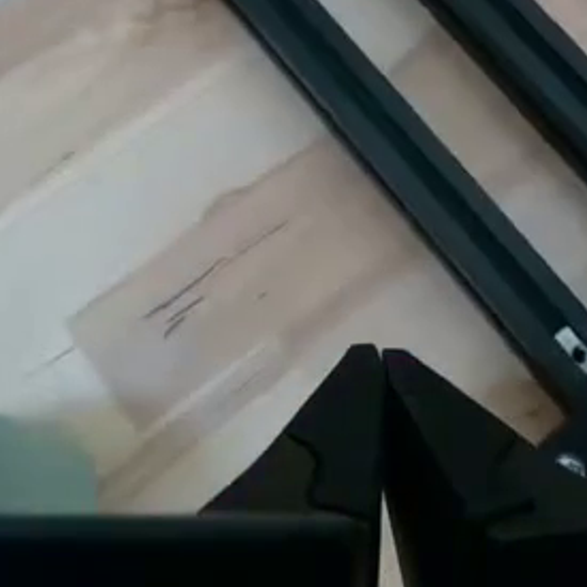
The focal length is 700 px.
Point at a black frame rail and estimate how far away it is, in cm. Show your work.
Position in the image: (564, 346)
Endpoints: (347, 143), (401, 98)
Apparent size = sqrt((401 - 347)^2 + (143 - 98)^2) = 70 px
Actual size: about 2.2 cm
Distance from the camera = focal length * actual size / apparent size = 700 * 2.2 / 70 = 22.0 cm
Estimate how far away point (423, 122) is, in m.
0.22
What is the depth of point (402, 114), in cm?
21.9
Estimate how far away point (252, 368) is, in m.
0.22
